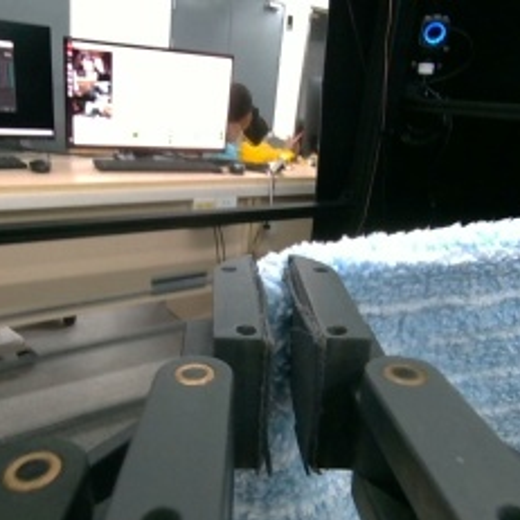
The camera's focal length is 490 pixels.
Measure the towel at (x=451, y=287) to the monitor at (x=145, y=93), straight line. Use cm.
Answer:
173.9 centimeters.
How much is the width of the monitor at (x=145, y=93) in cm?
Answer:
35.2 centimeters.
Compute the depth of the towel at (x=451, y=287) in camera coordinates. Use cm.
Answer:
13.6 centimeters.
